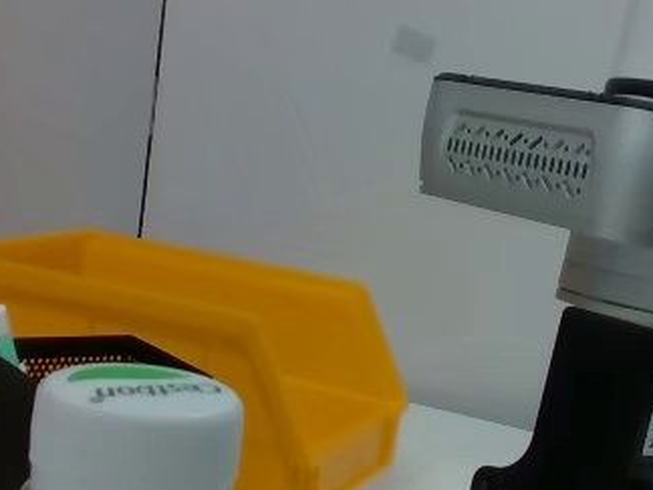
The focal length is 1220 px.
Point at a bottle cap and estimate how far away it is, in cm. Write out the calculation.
Location: (136, 444)
Edge pixels: (30, 441), (238, 453)
Size in pixels = √((238 − 30)² + (453 − 441)²) = 208 px
True size ≈ 3.1 cm
Depth = focal length × true size / size in pixels = 1220 × 3.1 / 208 = 18.2 cm
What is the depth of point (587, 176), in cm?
34.3
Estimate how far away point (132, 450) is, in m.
0.174
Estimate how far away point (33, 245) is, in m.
0.668
